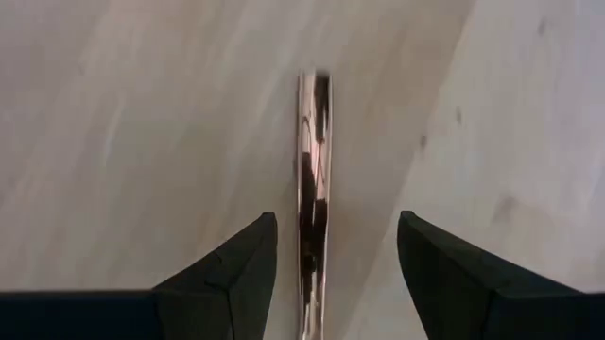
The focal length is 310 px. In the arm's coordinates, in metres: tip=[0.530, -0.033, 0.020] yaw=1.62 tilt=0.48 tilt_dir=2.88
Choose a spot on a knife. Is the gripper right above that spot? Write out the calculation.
Knife: pixel (313, 189)
Spot straight below the gripper: (322, 220)
Gap right in the image ≈ -0.003 m
Gap up in the image ≈ 0.013 m
Image right, in the arm's axes = (cos(yaw), sin(yaw)) = (cos(1.62), sin(1.62)) = (-0.049, 0.999)
Image up, in the arm's axes = (-sin(yaw), cos(yaw)) = (-0.999, -0.049)
Move = gap right * image right + gap up * image up = -0.003 * (-0.049, 0.999) + 0.013 * (-0.999, -0.049) = (-0.013, -0.004) m
Goal = tip + move = (0.530, -0.033) + (-0.013, -0.004) = (0.517, -0.037) m
Distance to move = sqrt((-0.013)^2 + (-0.004)^2) = 0.014 m
Lined up (within 0.02 m)? 0.014 < 0.02, so yes
